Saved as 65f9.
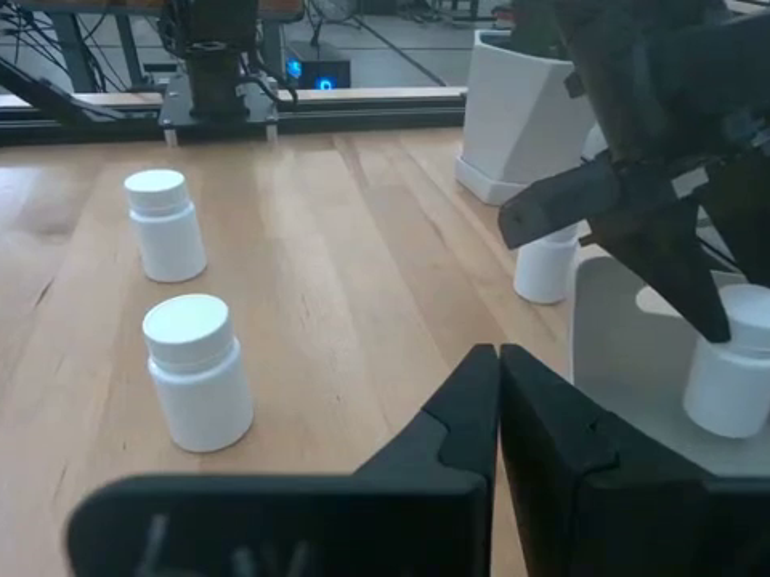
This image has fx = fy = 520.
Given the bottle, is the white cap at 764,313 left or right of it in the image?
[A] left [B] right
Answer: B
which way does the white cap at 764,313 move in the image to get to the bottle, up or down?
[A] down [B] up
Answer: B
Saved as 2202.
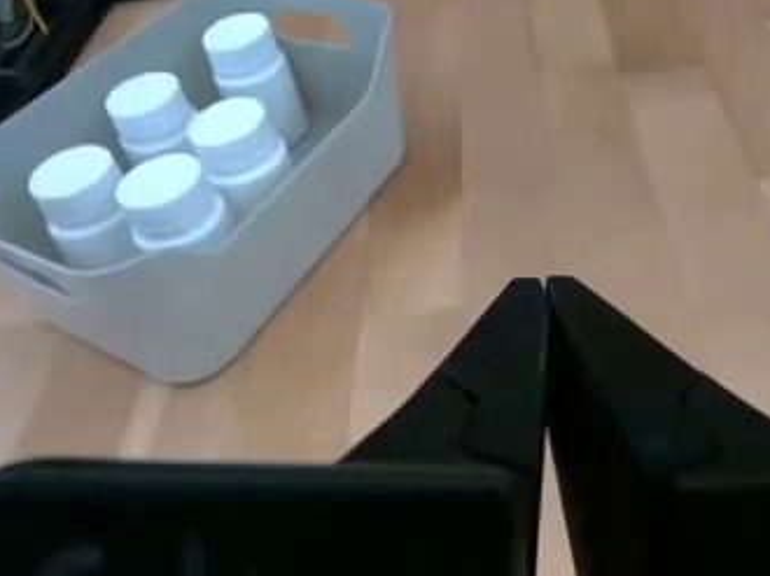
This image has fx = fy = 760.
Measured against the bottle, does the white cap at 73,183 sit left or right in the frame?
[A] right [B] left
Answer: B
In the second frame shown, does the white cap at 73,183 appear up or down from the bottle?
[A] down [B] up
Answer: A
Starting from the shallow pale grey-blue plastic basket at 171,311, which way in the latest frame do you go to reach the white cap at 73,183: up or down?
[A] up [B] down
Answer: A
